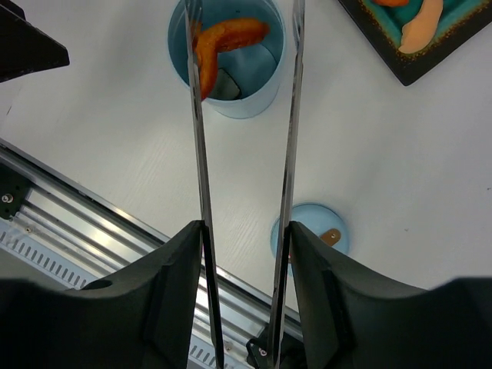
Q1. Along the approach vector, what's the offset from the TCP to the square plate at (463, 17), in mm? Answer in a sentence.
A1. In the gripper's forward direction, the gap from the tips to the square plate at (463, 17) measures 314 mm.

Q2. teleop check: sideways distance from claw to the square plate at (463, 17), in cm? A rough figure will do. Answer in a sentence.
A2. The sideways correction needed to align the end effector with the square plate at (463, 17) is 27 cm right.

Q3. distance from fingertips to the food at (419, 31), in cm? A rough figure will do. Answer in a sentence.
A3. The distance separating the food at (419, 31) from the fingertips is 37 cm.

